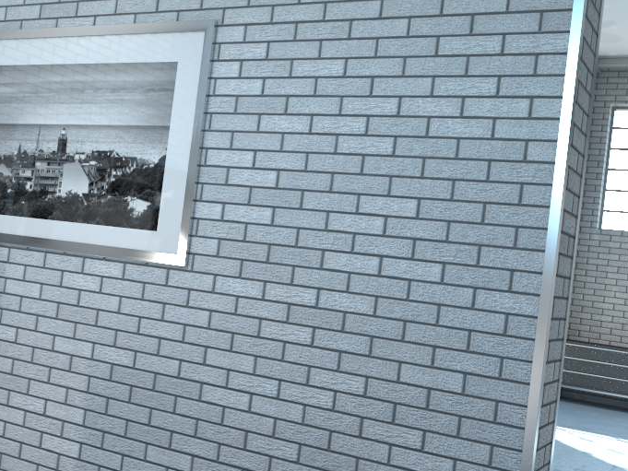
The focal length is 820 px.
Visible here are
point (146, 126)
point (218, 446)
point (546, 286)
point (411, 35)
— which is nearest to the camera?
point (546, 286)

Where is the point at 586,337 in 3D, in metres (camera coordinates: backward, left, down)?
(-9.53, -3.19, 1.20)

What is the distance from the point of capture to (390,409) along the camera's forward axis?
9.30 feet

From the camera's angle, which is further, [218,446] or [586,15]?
[218,446]

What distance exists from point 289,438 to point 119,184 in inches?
51.7

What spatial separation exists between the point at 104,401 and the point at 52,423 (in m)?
0.32

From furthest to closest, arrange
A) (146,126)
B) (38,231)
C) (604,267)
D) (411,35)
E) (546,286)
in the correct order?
(604,267)
(38,231)
(146,126)
(411,35)
(546,286)

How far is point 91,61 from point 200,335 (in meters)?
1.35

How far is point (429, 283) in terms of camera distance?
9.22 ft

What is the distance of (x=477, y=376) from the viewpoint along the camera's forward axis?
106 inches

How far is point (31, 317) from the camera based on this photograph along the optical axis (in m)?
3.71

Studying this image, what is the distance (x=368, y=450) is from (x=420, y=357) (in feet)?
1.26

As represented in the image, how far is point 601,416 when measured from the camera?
8.32m

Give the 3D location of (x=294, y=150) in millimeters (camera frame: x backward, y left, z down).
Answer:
(-3121, 73, -323)

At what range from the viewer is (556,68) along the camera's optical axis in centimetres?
267

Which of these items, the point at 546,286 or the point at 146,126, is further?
the point at 146,126

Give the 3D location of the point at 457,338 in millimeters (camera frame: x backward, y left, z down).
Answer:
(-2743, -484, 348)

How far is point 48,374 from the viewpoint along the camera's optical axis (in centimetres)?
363

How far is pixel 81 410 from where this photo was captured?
352 cm

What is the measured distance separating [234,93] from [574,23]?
133 centimetres

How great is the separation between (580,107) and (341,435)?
4.62ft

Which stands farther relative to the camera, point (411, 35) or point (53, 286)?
point (53, 286)

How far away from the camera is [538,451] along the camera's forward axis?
2661mm
